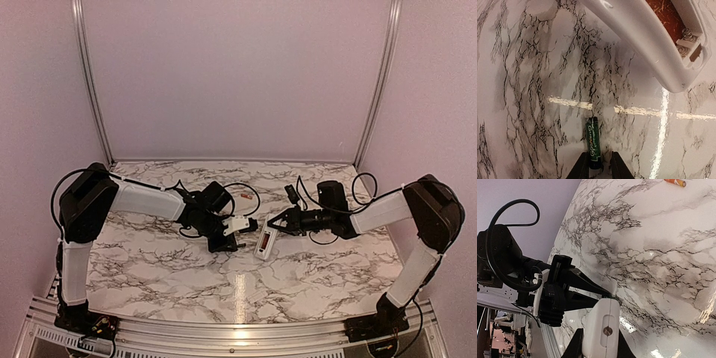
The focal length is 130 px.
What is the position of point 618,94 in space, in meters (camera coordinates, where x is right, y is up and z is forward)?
(0.016, -0.002, 0.102)

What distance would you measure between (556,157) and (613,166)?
0.167ft

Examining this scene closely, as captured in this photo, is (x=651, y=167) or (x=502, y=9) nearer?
(x=651, y=167)

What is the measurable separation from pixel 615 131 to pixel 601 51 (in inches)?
2.70

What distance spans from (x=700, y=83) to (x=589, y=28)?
12.6 cm

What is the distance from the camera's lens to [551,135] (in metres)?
0.100

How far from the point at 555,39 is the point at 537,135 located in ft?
0.306

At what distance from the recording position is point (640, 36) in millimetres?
44

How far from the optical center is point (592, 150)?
0.093m

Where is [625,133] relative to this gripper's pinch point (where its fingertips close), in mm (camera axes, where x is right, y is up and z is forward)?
(21, 19, 5)

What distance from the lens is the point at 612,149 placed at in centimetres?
9.6

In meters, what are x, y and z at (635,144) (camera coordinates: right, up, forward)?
(0.031, -0.044, 0.096)

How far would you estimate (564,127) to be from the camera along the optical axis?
100mm

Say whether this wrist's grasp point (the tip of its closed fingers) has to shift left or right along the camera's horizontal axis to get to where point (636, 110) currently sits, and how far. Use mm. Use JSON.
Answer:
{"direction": "right", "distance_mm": 30}

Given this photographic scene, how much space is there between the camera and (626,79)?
10.4 centimetres

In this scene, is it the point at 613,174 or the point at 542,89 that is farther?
the point at 542,89

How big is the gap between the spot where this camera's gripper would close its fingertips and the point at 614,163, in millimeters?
21

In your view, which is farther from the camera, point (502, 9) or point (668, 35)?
point (502, 9)

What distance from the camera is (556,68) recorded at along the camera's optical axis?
0.108m

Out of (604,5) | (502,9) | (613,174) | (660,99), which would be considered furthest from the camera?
(502,9)

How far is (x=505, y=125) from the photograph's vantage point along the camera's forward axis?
102 mm

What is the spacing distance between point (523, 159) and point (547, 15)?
0.509 feet

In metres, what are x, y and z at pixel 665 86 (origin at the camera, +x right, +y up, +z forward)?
(0.038, 0.003, 0.066)

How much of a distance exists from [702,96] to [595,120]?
0.109 meters

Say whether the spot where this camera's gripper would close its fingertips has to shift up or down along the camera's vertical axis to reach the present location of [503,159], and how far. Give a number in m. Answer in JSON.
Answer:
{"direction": "down", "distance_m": 0.021}

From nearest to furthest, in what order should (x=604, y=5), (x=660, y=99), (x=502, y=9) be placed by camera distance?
(x=604, y=5)
(x=660, y=99)
(x=502, y=9)

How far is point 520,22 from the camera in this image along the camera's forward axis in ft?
0.389
